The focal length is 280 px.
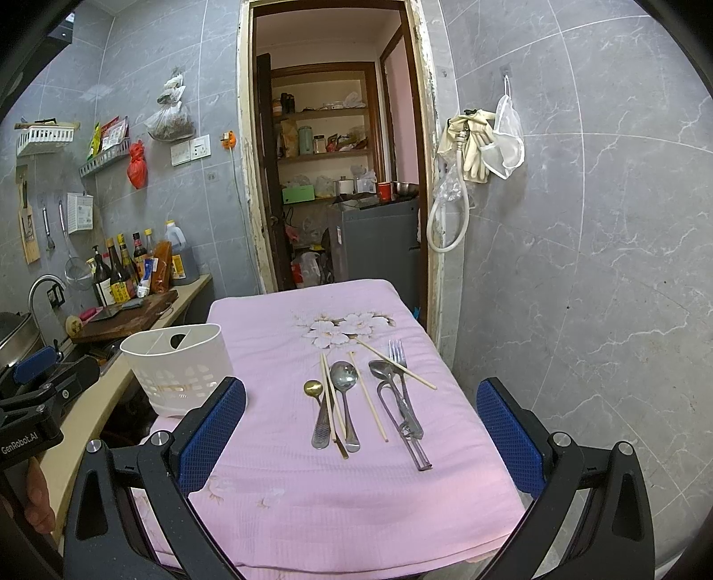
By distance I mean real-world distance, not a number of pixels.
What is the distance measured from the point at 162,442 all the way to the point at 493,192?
99.3 cm

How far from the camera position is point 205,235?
2.997 ft

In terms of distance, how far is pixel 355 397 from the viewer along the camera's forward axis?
371 mm

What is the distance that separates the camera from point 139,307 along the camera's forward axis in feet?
2.136

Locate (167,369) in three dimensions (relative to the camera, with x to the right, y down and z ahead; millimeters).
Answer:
(-256, 91, 294)

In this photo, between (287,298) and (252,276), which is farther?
(252,276)

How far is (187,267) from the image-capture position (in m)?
0.870

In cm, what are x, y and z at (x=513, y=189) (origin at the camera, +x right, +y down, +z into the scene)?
(47.6, -34.4, 69.3)

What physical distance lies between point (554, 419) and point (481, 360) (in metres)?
0.472

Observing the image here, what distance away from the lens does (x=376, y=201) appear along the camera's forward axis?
1429 millimetres

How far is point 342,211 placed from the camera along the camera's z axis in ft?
4.377

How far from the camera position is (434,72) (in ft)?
2.531

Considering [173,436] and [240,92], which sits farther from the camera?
[240,92]

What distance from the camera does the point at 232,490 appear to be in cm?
22.9

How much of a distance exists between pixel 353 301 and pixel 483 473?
48.6 centimetres

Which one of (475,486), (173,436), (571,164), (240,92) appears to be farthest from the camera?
(240,92)

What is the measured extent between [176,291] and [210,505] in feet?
2.466

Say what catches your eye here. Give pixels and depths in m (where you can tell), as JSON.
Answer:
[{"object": "fork", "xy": [401, 379], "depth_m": 0.396}, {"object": "steel spoon", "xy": [345, 383], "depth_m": 0.390}, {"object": "caddy", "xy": [178, 368], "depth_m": 0.298}, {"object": "gold spoon", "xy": [313, 392], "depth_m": 0.382}, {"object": "grey tiled wall", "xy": [601, 312]}]
